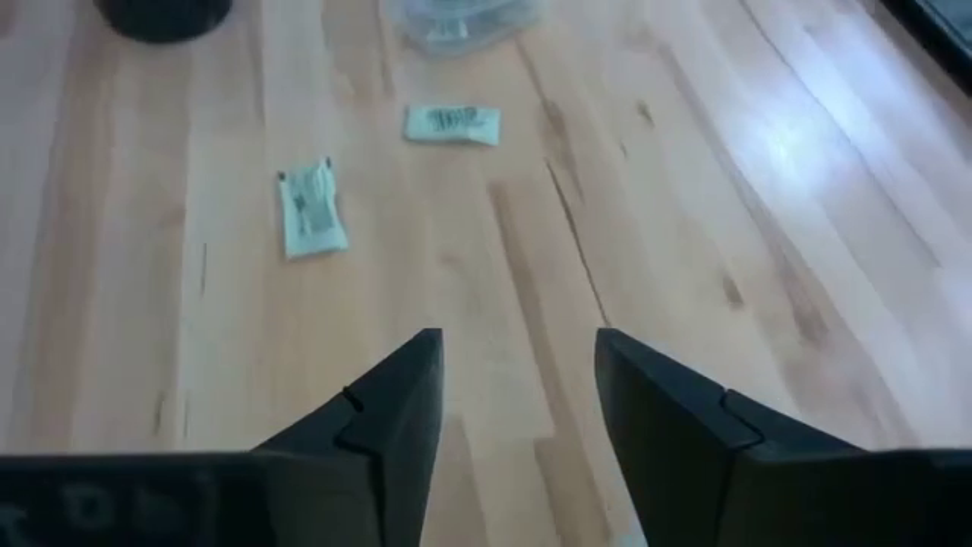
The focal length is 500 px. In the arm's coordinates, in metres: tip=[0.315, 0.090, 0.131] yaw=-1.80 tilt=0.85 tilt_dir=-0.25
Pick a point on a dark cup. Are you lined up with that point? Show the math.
Dark cup: pixel (149, 25)
Spot straight below the gripper: (499, 450)
Offset right in the image ≈ -0.234 m
Offset up in the image ≈ 0.266 m
Image right, in the arm's axes = (cos(yaw), sin(yaw)) = (cos(-1.80), sin(-1.80)) = (-0.227, -0.974)
Image up, in the arm's axes = (-sin(yaw), cos(yaw)) = (0.974, -0.227)
Move = offset right * image right + offset up * image up = -0.234 * (-0.227, -0.974) + 0.266 * (0.974, -0.227) = (0.312, 0.168) m
New position = tip + move = (0.315, 0.090) + (0.312, 0.168) = (0.627, 0.258) m
Length of the move = sqrt(0.312^2 + 0.168^2) = 0.354 m
Lined up (within 0.02 m)? 0.354 >= 0.02, so no
